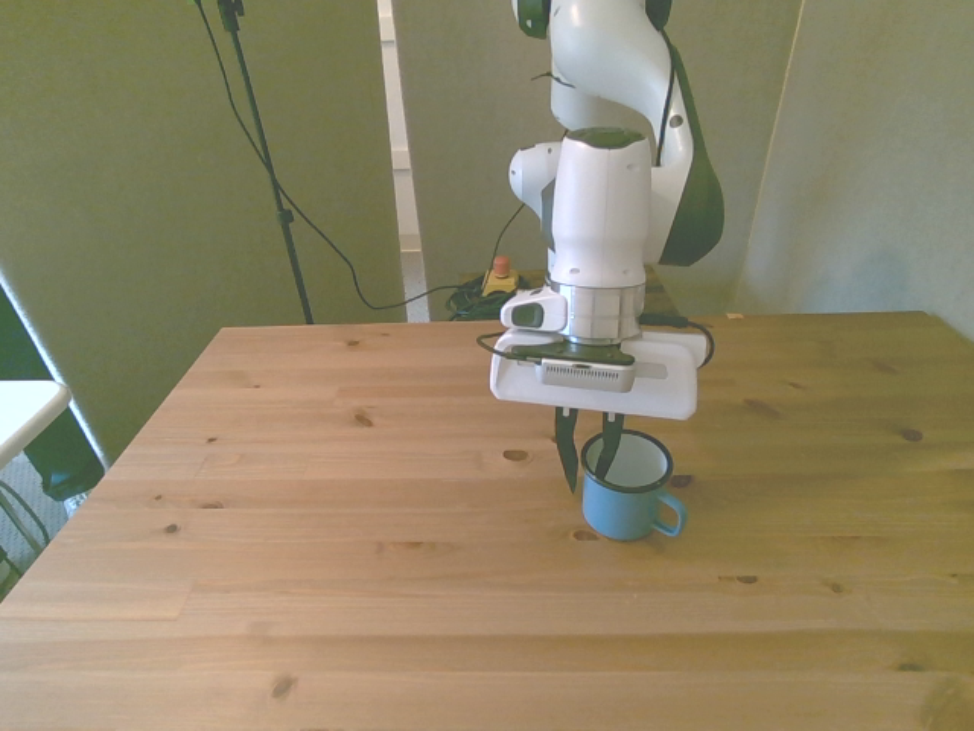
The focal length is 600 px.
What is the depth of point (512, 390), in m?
0.594
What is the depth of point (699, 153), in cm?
59.8
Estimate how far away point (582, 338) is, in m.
0.531
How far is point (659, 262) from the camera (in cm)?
60.7
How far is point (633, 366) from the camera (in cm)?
55.4
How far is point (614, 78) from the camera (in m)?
0.653
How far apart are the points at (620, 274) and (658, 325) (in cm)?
6.7
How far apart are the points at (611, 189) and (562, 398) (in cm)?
20.0
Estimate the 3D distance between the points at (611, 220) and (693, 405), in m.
0.187
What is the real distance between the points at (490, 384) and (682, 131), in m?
0.321
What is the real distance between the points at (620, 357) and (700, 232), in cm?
14.4
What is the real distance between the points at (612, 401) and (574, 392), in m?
0.037
